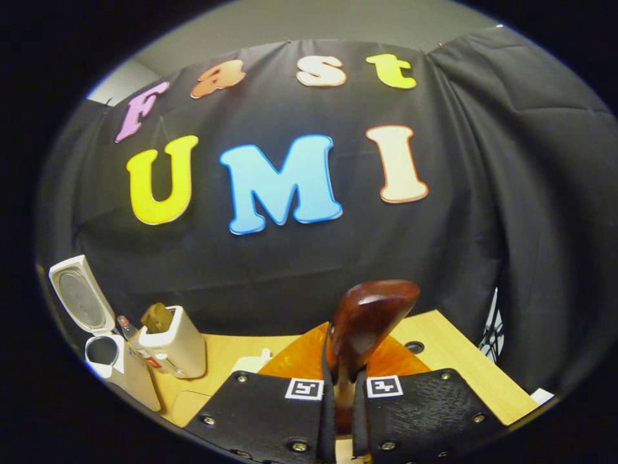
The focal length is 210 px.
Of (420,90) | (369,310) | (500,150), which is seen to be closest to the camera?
(369,310)

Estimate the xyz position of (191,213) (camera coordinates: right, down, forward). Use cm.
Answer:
(-37.1, -6.5, 57.0)

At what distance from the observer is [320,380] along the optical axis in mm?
66

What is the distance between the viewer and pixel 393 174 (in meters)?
0.578

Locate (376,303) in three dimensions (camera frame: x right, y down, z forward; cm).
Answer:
(2.3, 2.8, 6.5)

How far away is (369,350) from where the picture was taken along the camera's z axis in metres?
0.072

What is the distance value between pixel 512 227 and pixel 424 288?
15.20 inches

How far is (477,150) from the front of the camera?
0.515 m

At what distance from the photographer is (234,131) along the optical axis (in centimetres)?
55.2

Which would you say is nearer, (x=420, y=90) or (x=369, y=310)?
(x=369, y=310)

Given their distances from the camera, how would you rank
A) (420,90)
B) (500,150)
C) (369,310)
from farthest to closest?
(420,90)
(500,150)
(369,310)

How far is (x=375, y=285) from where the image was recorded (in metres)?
0.072

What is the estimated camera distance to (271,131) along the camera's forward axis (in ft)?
1.832

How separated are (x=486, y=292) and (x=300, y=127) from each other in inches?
34.79

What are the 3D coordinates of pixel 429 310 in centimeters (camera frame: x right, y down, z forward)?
(41.5, 31.9, 58.8)

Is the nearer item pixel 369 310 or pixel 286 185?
pixel 369 310

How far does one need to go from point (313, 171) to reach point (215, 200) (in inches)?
12.12

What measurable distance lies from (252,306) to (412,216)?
1.965 feet

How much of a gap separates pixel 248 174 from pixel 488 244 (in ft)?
2.675

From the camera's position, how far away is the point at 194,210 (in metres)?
0.570

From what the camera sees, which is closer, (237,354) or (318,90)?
(237,354)

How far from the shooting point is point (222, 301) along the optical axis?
59.6 centimetres

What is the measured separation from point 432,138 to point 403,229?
0.403 meters
